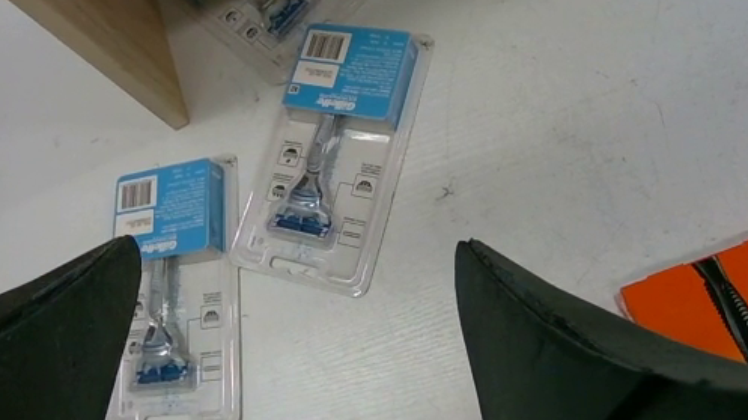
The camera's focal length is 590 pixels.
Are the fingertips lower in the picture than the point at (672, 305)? no
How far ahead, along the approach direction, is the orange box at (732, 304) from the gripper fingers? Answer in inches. 2.4 inches
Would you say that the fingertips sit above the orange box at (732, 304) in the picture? yes
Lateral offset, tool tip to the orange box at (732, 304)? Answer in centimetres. right: 21.3 centimetres
